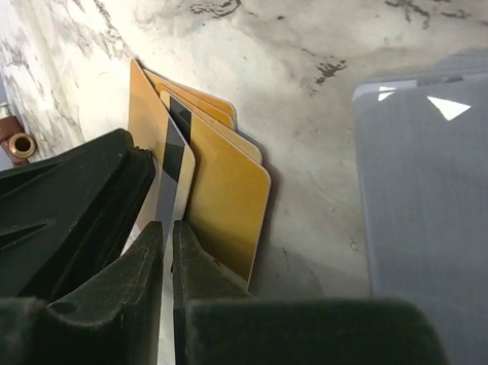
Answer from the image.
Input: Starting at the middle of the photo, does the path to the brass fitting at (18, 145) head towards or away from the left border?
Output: Towards
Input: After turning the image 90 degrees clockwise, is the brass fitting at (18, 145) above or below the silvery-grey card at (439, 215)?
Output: Above
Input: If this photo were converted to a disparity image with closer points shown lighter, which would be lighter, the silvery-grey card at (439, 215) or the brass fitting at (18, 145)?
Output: The silvery-grey card
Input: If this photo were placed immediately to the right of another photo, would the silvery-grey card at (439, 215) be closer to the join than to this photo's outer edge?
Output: No
